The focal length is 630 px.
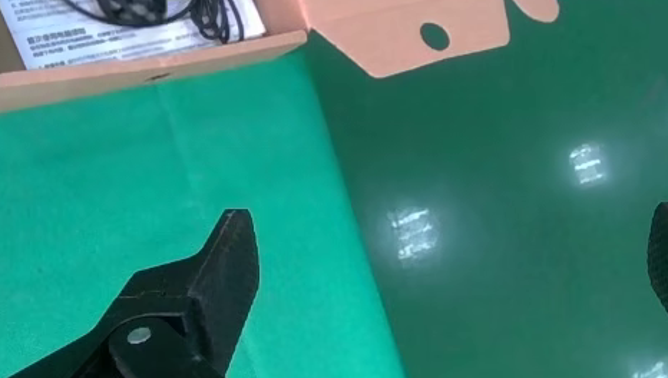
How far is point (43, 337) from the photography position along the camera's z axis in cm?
36.0

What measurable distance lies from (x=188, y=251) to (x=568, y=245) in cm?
36.8

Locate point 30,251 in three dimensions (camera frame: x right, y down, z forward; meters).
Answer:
(-0.163, 0.034, 0.362)

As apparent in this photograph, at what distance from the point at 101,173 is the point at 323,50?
0.545ft

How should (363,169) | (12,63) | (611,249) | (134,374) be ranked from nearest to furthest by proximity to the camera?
(134,374) < (12,63) < (363,169) < (611,249)

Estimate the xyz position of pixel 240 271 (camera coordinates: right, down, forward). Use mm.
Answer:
(-20, 18, 138)

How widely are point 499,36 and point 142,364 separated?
0.43 metres

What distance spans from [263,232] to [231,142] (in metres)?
0.06

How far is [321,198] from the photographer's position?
457 mm

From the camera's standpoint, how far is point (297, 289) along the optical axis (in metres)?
0.44

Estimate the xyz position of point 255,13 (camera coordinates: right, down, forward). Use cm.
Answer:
(-5.1, -11.8, 43.0)

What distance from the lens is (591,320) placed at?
59.3 cm

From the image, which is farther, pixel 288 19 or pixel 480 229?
pixel 480 229

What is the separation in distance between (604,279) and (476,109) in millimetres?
231

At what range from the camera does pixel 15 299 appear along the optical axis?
35.6 centimetres

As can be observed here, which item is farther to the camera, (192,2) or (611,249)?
(611,249)

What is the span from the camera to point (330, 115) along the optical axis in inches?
18.45

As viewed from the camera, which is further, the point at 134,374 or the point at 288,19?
the point at 288,19

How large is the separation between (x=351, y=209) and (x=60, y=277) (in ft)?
0.64

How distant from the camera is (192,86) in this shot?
421 millimetres

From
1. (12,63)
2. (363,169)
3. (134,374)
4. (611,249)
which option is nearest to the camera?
(134,374)

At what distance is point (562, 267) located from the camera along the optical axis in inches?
22.88

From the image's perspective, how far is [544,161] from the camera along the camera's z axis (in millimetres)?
584
